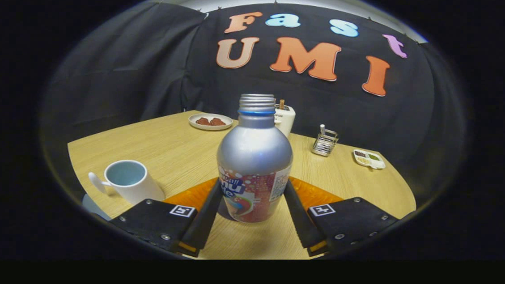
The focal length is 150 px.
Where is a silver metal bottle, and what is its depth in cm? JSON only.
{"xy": [254, 158], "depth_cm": 9.3}
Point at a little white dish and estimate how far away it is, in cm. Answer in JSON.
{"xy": [369, 158], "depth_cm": 46.8}
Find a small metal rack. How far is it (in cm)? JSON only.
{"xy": [324, 143], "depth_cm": 49.7}
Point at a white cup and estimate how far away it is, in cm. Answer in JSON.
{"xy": [131, 181], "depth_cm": 16.9}
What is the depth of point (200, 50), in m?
0.82
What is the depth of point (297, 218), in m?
0.08
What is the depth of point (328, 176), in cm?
36.7
